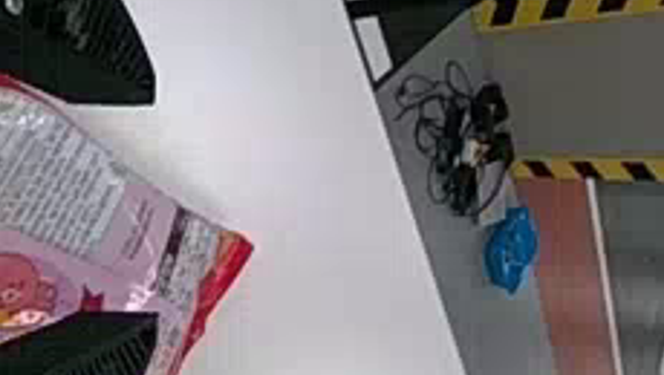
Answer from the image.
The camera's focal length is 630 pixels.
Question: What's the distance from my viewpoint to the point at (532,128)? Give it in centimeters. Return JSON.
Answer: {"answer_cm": 233.3}

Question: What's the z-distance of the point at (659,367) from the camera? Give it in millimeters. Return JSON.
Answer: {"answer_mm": 5079}

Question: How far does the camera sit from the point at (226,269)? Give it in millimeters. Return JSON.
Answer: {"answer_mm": 408}

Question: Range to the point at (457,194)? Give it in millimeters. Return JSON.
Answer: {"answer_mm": 2147}

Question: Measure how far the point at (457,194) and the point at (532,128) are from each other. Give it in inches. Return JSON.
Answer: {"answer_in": 17.6}

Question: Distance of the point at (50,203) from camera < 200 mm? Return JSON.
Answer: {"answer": false}

